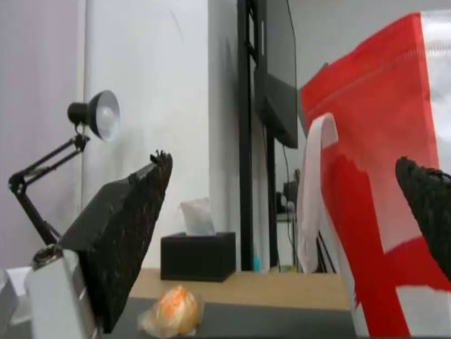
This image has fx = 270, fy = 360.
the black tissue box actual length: 0.225 metres.
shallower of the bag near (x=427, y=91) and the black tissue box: The bag.
